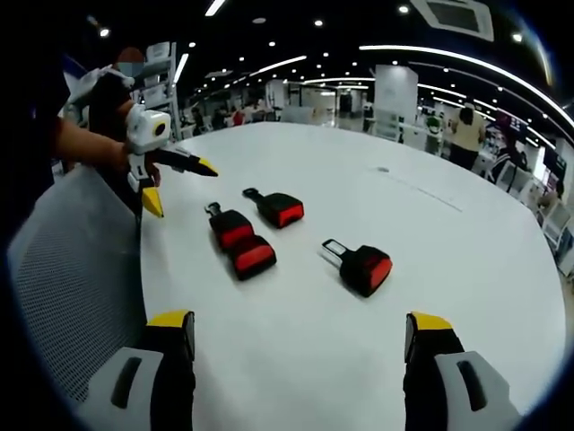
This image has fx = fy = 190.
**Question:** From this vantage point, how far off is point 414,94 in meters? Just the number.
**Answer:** 3.318

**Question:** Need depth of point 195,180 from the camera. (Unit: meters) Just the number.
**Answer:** 0.487

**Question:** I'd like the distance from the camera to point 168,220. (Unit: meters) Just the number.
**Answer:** 0.326

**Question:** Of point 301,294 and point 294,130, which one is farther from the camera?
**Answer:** point 294,130

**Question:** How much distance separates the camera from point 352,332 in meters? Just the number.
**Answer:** 0.158

